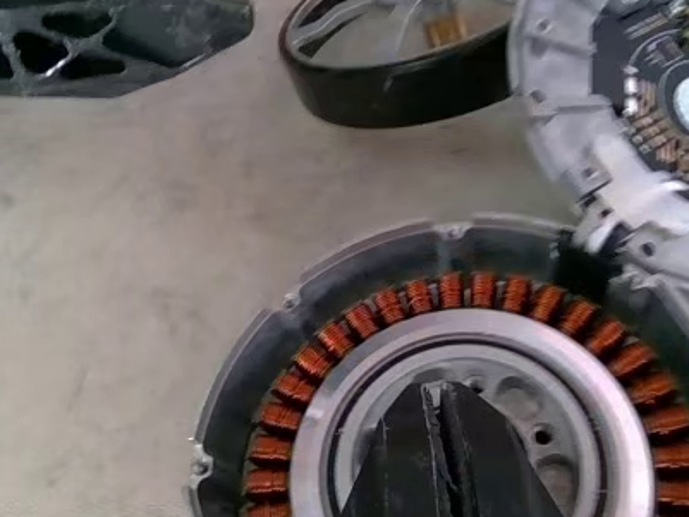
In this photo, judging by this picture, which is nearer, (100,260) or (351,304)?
(351,304)

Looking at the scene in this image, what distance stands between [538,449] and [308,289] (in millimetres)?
52

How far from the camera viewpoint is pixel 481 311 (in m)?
0.12

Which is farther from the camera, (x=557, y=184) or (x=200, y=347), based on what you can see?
(x=200, y=347)

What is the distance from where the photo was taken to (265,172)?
0.18 meters

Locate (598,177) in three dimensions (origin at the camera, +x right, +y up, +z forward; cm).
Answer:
(4.5, 1.4, 12.0)

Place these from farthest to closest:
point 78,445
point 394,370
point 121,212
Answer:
point 121,212 → point 78,445 → point 394,370

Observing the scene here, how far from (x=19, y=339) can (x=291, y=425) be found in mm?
88

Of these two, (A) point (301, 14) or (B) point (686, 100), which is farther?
(A) point (301, 14)

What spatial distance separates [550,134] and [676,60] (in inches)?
1.64

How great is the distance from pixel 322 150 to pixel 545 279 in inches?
3.06

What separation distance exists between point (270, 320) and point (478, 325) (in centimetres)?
3.8

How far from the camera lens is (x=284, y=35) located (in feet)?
0.59

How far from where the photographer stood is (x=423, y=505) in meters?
0.07

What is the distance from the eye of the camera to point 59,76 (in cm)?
11.9

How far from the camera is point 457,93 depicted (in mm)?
147

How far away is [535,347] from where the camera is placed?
116mm

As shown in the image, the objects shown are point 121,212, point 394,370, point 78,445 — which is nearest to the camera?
point 394,370

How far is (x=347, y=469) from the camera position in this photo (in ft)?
0.36

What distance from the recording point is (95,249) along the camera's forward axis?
0.589ft

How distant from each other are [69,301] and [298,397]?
0.266ft

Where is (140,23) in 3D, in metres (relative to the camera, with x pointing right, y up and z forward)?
(-0.033, 0.038, 0.113)

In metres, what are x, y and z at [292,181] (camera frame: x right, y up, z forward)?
(-0.013, 0.020, 0.179)
